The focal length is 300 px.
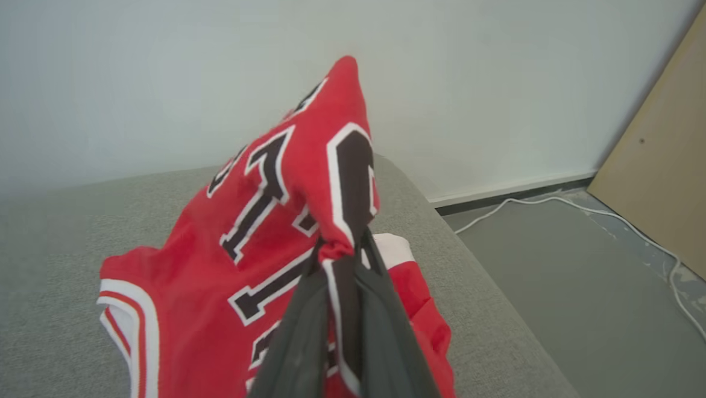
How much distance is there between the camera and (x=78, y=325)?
0.17 metres

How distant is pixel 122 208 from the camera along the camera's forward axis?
24.9 cm

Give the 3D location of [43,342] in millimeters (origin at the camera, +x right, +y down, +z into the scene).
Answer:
(-182, 83, 159)

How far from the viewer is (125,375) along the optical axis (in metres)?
0.15

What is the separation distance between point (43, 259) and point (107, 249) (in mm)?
40

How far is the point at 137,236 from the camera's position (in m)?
0.23

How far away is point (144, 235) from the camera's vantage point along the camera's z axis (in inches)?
9.01

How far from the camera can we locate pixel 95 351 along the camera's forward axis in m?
0.16

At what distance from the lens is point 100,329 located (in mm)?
170

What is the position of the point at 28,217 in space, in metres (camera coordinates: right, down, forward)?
(-0.260, 0.014, 0.226)

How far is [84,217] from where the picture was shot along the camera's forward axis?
23.4 centimetres

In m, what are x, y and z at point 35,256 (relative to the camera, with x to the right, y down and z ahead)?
(-0.226, 0.040, 0.198)

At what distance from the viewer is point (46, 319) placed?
16.9 centimetres

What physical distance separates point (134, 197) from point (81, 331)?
0.425 feet
